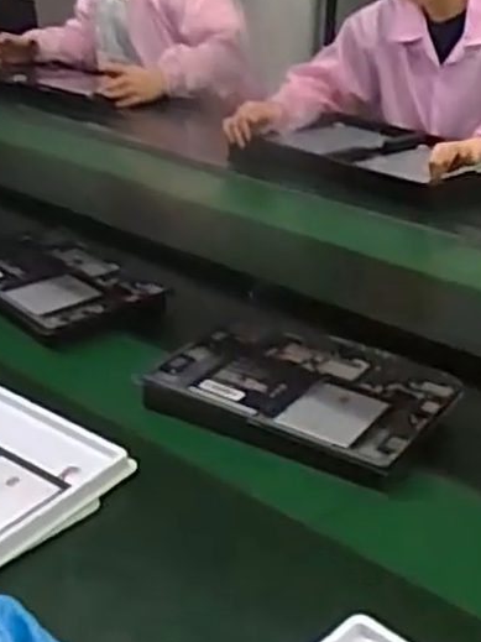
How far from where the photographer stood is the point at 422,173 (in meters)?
1.453

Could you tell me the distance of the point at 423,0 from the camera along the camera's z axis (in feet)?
5.454

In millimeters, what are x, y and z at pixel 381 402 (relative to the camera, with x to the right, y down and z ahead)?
(130, 76, 816)

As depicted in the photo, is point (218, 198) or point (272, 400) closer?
point (272, 400)

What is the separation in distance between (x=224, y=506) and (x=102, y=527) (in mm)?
99

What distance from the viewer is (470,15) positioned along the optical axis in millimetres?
1662

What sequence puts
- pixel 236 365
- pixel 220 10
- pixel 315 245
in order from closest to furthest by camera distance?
1. pixel 236 365
2. pixel 315 245
3. pixel 220 10

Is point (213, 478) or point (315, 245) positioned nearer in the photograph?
point (213, 478)

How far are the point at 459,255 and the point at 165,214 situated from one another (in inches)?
17.92

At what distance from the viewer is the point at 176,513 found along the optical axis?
0.712m

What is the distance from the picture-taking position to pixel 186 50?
2.114 m

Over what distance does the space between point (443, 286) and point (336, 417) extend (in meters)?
0.401

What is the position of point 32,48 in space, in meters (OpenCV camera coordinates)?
(-0.505, -0.660, 2.246)

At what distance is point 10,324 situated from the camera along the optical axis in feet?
3.249

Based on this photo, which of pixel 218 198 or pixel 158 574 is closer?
pixel 158 574

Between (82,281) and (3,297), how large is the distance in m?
0.091

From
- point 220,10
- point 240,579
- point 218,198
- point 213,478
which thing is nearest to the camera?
point 240,579

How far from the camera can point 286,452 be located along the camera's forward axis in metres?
0.768

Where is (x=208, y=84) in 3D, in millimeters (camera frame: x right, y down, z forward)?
(-72, -535, 2083)

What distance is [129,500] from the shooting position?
0.719 metres

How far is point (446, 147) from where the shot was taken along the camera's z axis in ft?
4.666

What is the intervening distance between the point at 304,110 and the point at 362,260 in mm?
639

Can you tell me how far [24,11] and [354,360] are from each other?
1.908 metres
